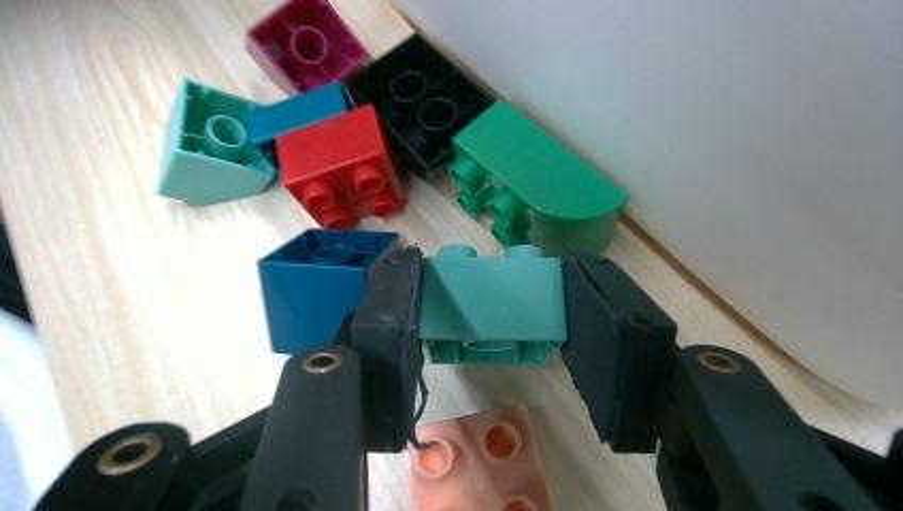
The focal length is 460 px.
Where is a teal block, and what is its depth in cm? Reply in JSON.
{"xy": [218, 171], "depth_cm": 15.7}
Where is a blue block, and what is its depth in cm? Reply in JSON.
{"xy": [273, 120], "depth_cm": 14.4}
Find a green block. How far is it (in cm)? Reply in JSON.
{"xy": [493, 318], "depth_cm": 9.4}
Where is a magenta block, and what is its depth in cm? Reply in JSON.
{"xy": [305, 47], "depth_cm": 17.9}
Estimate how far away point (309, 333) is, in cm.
11.6
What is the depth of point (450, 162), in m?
0.144
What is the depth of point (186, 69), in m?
0.203
